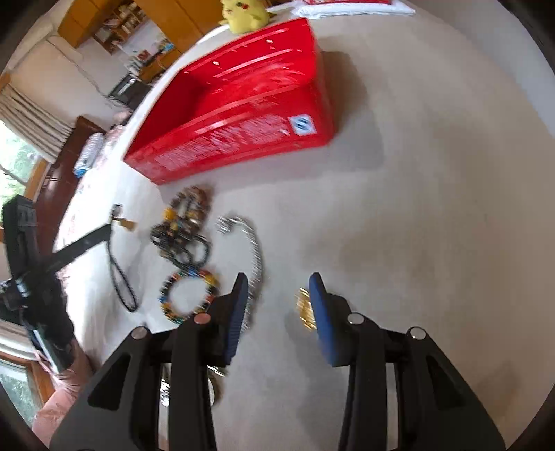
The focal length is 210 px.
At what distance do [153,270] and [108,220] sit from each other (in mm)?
214

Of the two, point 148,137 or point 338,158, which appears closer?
point 338,158

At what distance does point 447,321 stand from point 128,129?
763 millimetres

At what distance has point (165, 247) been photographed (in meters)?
0.199

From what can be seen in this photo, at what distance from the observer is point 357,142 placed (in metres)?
0.168

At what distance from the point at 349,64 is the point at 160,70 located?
2669mm

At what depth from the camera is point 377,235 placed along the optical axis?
0.136 meters

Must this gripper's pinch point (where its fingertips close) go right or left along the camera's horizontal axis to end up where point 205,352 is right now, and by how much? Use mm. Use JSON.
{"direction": "left", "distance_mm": 27}

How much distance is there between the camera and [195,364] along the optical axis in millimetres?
53

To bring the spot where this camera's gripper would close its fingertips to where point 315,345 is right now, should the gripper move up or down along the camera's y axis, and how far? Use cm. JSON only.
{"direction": "down", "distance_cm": 4.3}

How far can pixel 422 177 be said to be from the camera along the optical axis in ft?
0.445

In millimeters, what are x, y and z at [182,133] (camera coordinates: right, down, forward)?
(-88, -87, 169)

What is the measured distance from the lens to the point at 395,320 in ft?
0.367

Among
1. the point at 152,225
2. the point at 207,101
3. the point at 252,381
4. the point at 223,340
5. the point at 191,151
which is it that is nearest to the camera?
the point at 223,340

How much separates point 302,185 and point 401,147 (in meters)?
0.094

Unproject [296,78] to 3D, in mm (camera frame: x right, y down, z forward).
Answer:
(25, -202, 237)

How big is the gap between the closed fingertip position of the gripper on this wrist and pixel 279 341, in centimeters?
4.4

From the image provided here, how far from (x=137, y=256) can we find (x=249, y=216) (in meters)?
0.171

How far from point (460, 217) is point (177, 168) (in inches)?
11.09

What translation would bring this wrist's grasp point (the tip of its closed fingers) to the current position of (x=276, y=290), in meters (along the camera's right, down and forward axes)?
(-0.003, 0.009, 0.021)

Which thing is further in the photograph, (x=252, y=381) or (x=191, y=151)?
(x=191, y=151)

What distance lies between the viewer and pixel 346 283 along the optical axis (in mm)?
133

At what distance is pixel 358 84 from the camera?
0.635ft

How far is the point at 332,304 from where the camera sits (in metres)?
0.093

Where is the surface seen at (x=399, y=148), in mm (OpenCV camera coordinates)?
(103, -67, 151)

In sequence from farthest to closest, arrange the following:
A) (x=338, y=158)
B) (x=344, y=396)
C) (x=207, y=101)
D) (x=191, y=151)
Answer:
(x=207, y=101), (x=191, y=151), (x=338, y=158), (x=344, y=396)
